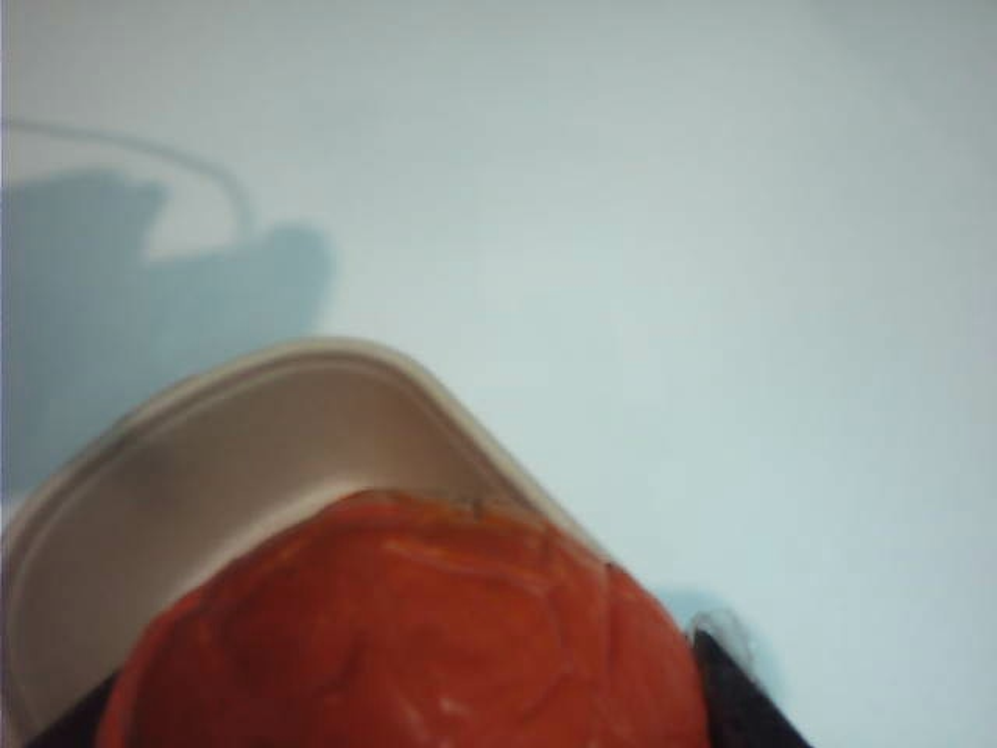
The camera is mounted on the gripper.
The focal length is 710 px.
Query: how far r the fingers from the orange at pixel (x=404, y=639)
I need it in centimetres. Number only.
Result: 3.2
